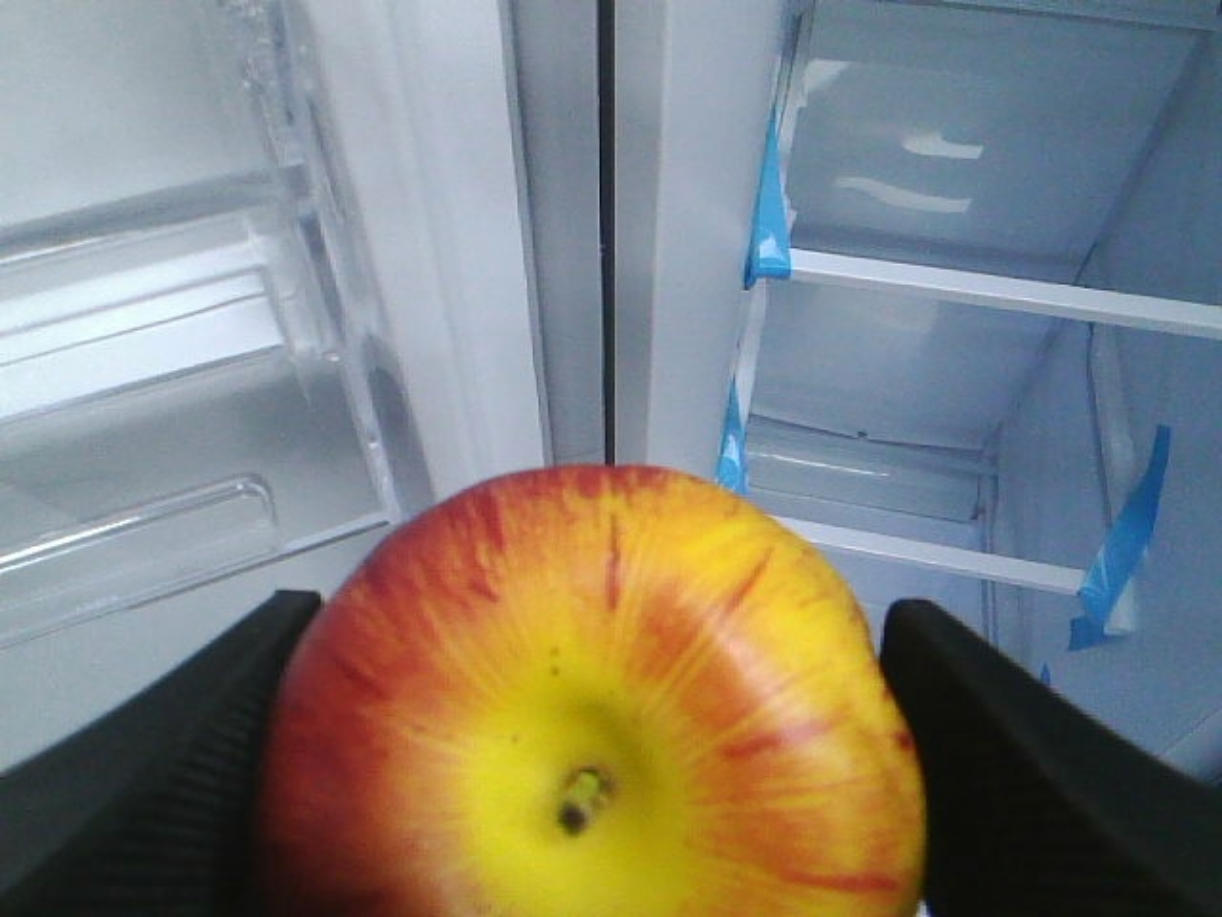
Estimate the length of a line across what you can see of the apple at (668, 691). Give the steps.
True size ≈ 6.1 cm
Opposite edges: (279, 691), (888, 691)
Size in pixels = 888 − 279 = 609 px
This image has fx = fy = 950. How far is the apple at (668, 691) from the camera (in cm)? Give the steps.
Depth = focal length × true size / size in pixels = 950 × 6.1 / 609 = 9.5 cm
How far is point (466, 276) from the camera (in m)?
0.23
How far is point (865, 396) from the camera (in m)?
1.04
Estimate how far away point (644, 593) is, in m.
0.09
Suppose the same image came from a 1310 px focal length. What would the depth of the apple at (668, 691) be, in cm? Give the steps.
Depth = focal length × true size / size in pixels = 1310 × 6.1 / 609 = 13.1 cm
